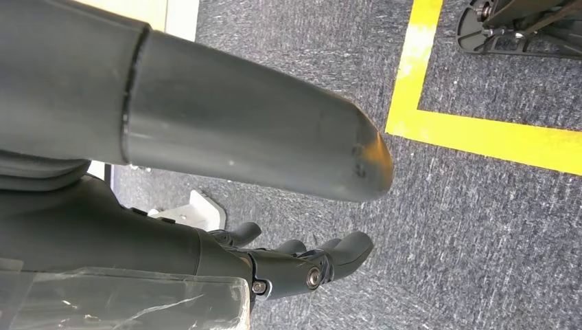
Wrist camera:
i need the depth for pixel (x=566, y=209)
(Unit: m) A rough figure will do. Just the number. 0.43
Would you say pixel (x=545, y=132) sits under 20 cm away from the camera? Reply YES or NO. NO.
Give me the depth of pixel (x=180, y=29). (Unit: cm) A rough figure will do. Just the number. 118
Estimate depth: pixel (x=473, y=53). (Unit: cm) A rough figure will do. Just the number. 49
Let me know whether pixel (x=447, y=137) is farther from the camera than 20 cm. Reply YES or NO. YES.
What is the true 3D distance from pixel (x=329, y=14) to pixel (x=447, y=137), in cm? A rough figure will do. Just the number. 41
